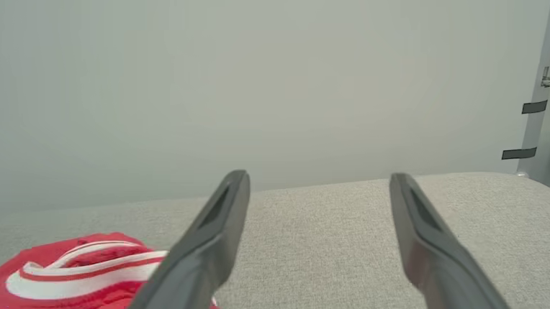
Q1. How far apart are the pale panel at (206,36) and the spot at (391,0) in real space, point to point, in centimetres? Use a full sentence.
A1. The straight-line distance between the pale panel at (206,36) and the spot at (391,0) is 30.5 centimetres.

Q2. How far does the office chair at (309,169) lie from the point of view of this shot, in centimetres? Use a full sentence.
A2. I can't tell, because I don't see any office chair.

